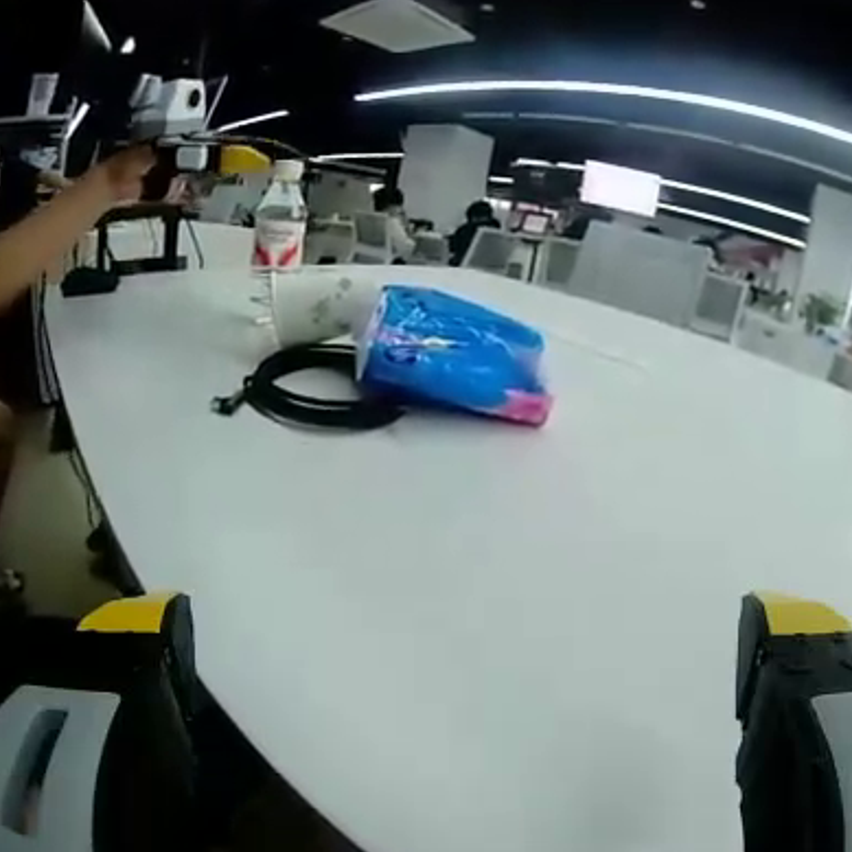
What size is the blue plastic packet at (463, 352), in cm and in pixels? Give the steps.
True size ≈ 12.3 cm
Edge pixels: (365, 332), (537, 368)
Apparent size = √((537 − 365)² + (368 − 332)²) = 176 px
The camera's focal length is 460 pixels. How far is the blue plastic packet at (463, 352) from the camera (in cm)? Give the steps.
Distance from the camera = focal length × true size ÷ apparent size = 460 × 12.3 ÷ 176 = 32.1 cm
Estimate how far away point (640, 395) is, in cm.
45.7
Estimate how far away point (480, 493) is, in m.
0.243
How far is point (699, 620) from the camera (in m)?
0.166
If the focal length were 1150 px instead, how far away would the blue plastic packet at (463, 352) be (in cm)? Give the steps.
Distance from the camera = focal length × true size ÷ apparent size = 1150 × 12.3 ÷ 176 = 80.4 cm
